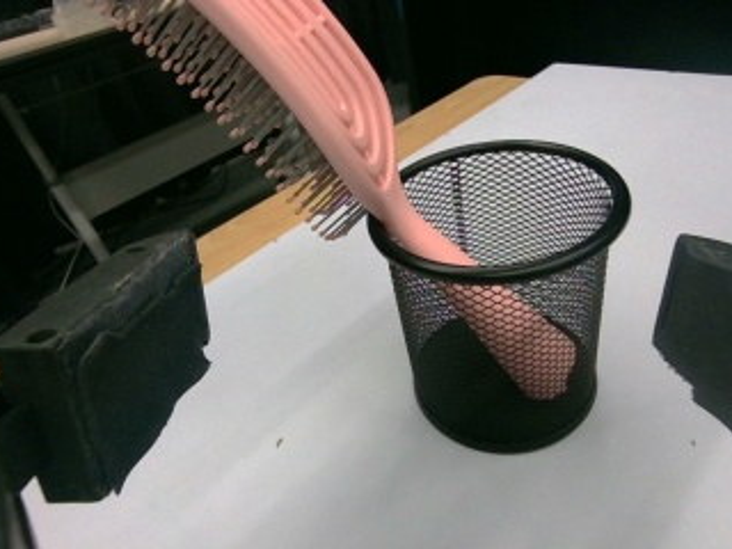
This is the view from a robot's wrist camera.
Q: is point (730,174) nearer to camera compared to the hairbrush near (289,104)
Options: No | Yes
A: No
